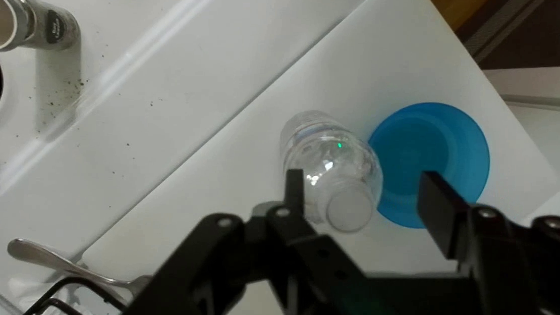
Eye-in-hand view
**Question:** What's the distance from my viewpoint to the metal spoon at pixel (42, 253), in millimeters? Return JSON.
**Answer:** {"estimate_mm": 395}

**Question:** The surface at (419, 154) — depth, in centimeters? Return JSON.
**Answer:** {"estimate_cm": 38.5}

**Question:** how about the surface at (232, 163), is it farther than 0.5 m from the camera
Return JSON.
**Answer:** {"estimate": false}

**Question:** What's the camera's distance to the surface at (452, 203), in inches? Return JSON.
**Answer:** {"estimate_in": 5.2}

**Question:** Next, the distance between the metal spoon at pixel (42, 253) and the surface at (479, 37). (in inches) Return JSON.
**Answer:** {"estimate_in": 55.6}

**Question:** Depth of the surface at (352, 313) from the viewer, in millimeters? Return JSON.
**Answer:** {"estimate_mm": 73}

